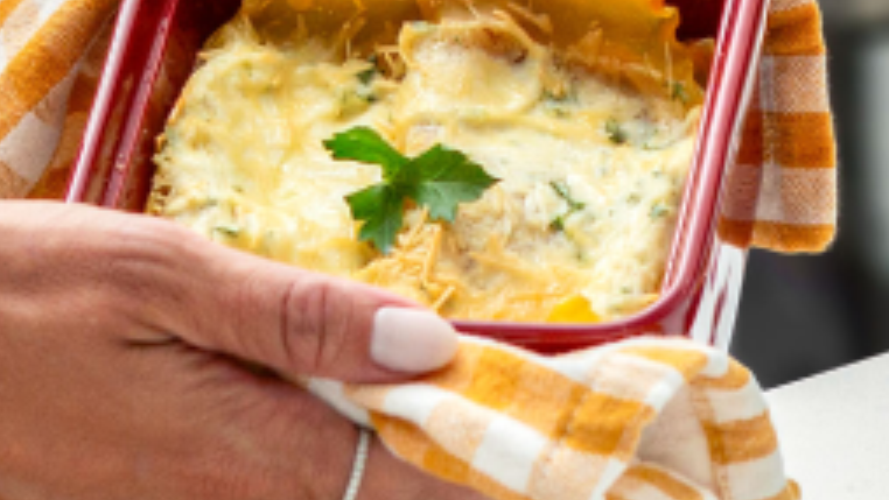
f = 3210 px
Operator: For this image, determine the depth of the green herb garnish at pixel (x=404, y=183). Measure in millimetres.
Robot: approximately 691 millimetres
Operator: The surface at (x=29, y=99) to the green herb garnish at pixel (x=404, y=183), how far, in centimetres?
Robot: approximately 10.3 centimetres
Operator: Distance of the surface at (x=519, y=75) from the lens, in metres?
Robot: approximately 0.734 metres
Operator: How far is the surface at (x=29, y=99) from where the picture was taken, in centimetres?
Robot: approximately 74.4 centimetres
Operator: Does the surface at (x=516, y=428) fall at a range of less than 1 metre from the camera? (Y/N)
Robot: Y
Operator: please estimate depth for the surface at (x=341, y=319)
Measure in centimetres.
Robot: approximately 62.9 centimetres
